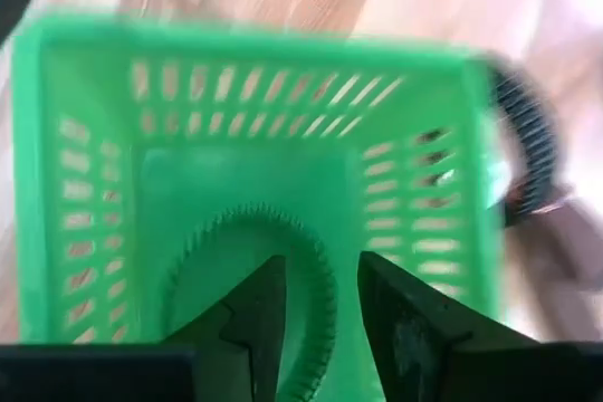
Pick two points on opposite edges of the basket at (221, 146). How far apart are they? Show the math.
Physical size ≈ 11.2 cm
Edge pixels: (16, 191), (498, 235)
Size in pixels = √((498 − 16)² + (235 − 191)²) = 484 px
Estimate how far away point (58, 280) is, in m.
0.075
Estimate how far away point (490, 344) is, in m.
0.057
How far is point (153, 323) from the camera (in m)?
0.124
